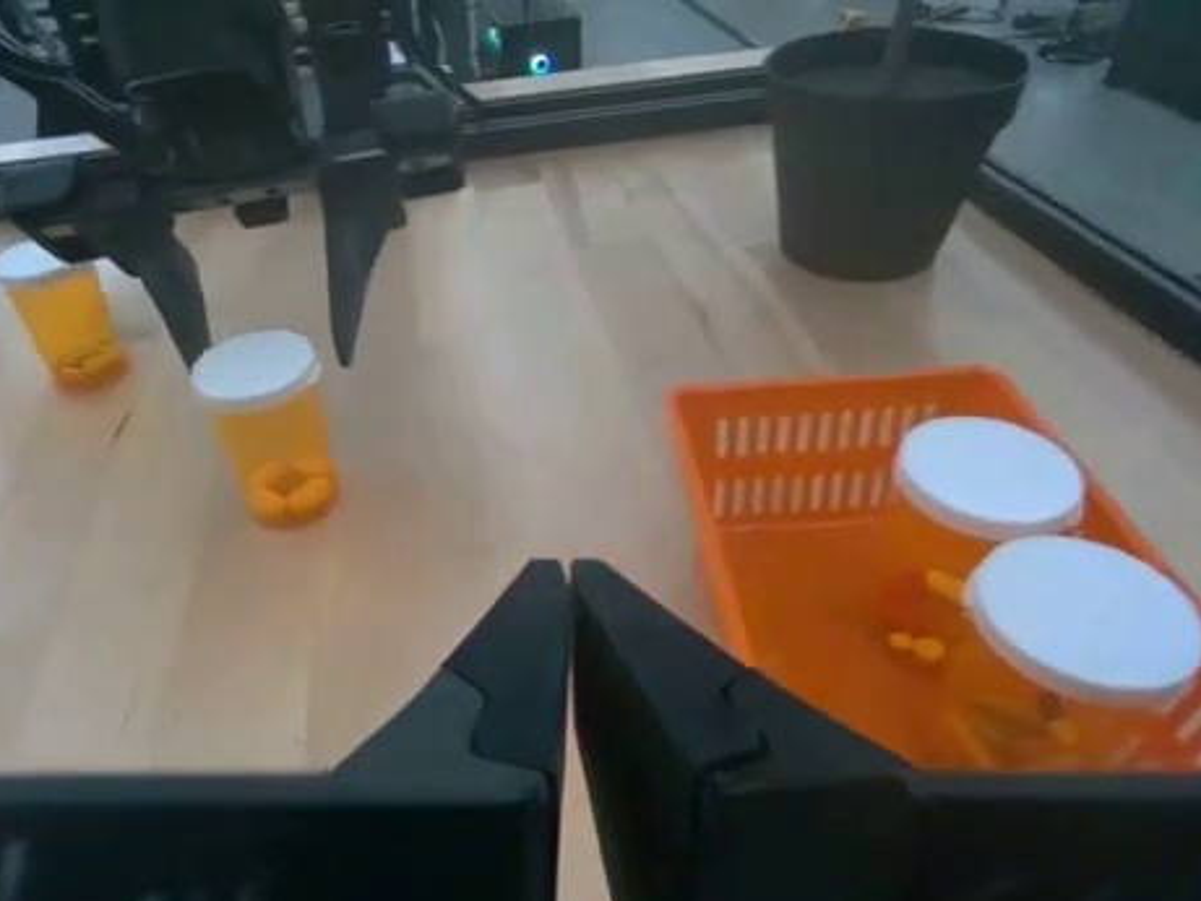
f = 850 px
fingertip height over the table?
5.5 inches
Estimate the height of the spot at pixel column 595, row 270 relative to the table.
0.0 inches
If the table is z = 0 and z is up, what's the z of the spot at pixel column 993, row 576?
2.5 inches
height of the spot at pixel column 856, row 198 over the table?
1.8 inches
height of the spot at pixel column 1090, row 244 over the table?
0.7 inches
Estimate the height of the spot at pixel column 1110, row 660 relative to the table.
2.5 inches
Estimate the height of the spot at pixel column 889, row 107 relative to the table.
3.5 inches
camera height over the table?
8.9 inches
